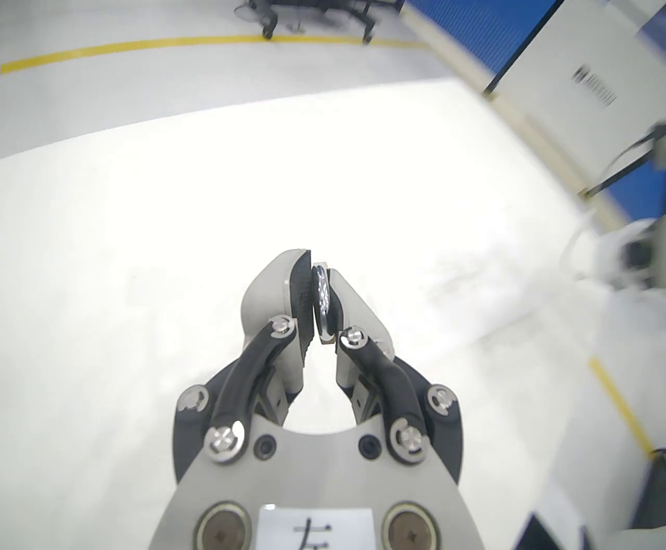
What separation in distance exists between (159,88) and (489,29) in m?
2.867

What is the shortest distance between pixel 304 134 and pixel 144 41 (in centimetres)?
171.3

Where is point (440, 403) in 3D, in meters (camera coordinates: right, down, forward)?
(0.037, 0.039, 0.075)

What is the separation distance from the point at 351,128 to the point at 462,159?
0.223m

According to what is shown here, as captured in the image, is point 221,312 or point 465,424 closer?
point 221,312

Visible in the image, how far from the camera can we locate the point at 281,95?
1.381 metres

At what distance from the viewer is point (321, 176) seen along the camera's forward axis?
313mm

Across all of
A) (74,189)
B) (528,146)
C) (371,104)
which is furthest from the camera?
(528,146)

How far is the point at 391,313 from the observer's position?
10.70 inches

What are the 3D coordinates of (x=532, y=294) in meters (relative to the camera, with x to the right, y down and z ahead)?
(0.322, 0.028, 0.370)

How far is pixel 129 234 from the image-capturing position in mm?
214

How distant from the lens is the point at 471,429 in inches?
10.03

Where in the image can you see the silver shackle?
(321, 305)

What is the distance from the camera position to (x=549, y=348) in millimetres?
342

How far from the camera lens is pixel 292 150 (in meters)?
0.314

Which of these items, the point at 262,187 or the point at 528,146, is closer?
the point at 262,187

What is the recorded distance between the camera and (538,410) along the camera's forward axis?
296 mm

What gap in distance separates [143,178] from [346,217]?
21.6 centimetres
